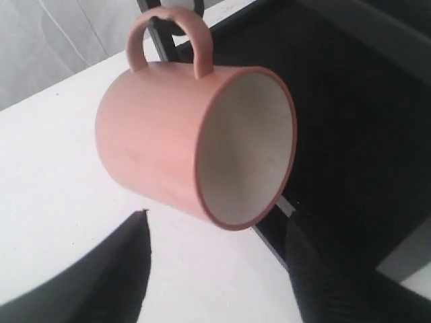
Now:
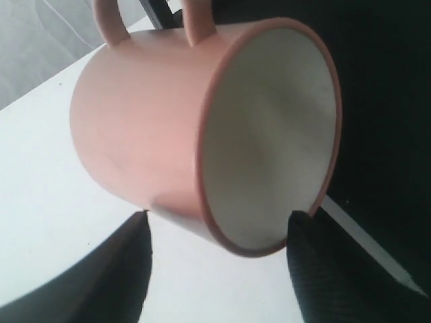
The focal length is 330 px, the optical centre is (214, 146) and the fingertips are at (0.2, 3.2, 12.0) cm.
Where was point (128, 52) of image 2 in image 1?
[147, 78]
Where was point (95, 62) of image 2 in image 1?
[120, 82]
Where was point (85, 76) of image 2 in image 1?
[112, 91]
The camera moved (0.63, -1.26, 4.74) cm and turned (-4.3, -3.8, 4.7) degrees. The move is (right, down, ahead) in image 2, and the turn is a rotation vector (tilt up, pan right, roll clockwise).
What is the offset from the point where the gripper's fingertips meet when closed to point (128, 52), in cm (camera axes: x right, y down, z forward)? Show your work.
Match in image 1: (147, 78)
Lens distortion: small
With the camera's turn undone = (147, 78) rotated by (4.3, 3.8, -4.7) degrees = (162, 58)
Shift in x = 162 - 128 = 34 px
Pixels from centre = 162 - 214 = -52 px
Depth = (focal length * move right - pixels from centre * move ahead) / shift = (330 * 0.63 - (-52) * 4.74) / 34 = (207.9 - (-246.48)) / 34 = 454.38 / 34 = 13.4 cm
Right of the camera = (x - centre x) * depth / focal length = (128 - 214) * 13.4 / 330 = -3.5 cm
Down from the camera = (y - centre y) * depth / focal length = (52 - 146) * 13.4 / 330 = -3.8 cm
From the fingertips = (right, down, depth) - fingertips = (-3.5, -3.8, 13.4) - (0.2, 3.2, 12.0) = (-3.7, -7.0, 1.4) cm
Between the fingers? no
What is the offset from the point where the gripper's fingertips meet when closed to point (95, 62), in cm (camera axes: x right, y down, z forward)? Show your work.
Match in image 1: (120, 82)
Lens distortion: small
With the camera's turn undone = (120, 82) rotated by (4.3, 3.8, -4.7) degrees = (136, 64)
Shift in x = 136 - 95 = 41 px
Pixels from centre = 136 - 214 = -78 px
Depth = (focal length * move right - pixels from centre * move ahead) / shift = (330 * 0.63 - (-78) * 4.74) / 41 = (207.9 - (-369.72)) / 41 = 577.62 / 41 = 14.1 cm
Right of the camera = (x - centre x) * depth / focal length = (95 - 214) * 14.1 / 330 = -5.1 cm
Down from the camera = (y - centre y) * depth / focal length = (62 - 146) * 14.1 / 330 = -3.6 cm
From the fingertips = (right, down, depth) - fingertips = (-5.1, -3.6, 14.1) - (0.2, 3.2, 12.0) = (-5.3, -6.8, 2.1) cm
Between the fingers? no
